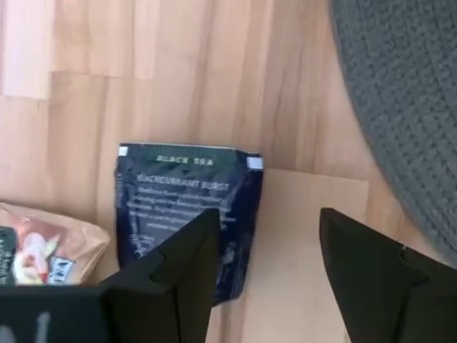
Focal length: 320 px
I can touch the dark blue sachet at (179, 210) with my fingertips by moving 3.3 cm to the left, 0.1 cm up and 0.8 cm forward.
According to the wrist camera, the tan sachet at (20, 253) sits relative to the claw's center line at 2.6 cm down.
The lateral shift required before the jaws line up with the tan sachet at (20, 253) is 10.8 cm to the left.
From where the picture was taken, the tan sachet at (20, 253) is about 13.7 cm away.
